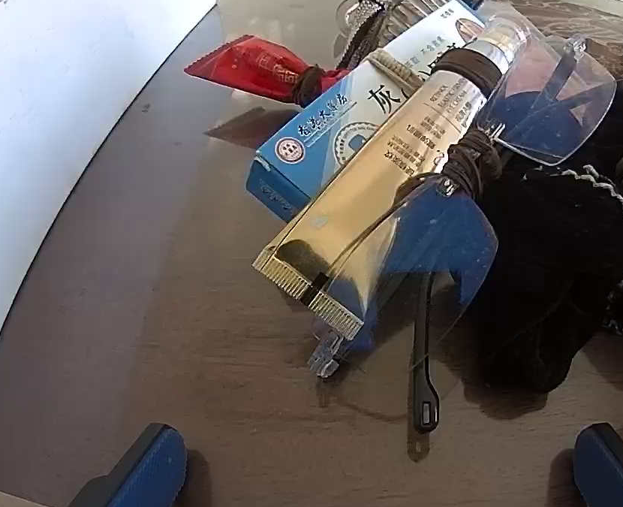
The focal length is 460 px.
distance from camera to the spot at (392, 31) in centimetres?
That's 20.3 cm.
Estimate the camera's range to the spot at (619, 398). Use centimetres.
Its depth is about 10.9 cm.
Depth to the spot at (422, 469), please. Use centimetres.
About 10.6 cm.
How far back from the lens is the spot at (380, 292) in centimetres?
About 11.7 cm from the camera.
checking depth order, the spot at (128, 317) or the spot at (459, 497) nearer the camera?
The spot at (459, 497) is nearer.
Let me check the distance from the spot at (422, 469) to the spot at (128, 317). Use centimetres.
Approximately 10.8 cm.
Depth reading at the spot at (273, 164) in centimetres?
About 13.5 cm.
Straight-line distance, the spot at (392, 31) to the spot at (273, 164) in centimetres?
Approximately 11.6 cm.
